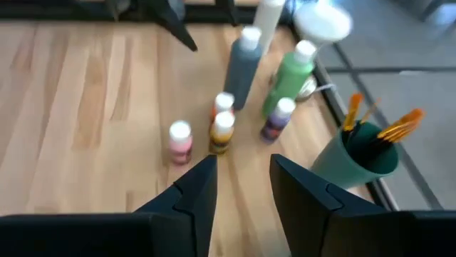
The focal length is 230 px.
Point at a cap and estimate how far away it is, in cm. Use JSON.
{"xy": [251, 34], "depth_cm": 33.8}
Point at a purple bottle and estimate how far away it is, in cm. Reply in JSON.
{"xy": [279, 118], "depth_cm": 36.7}
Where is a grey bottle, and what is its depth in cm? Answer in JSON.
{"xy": [246, 48], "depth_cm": 34.9}
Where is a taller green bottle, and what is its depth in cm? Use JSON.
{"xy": [296, 64], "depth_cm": 35.2}
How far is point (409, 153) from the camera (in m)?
1.519
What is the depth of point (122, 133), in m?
0.400
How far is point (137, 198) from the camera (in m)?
0.346
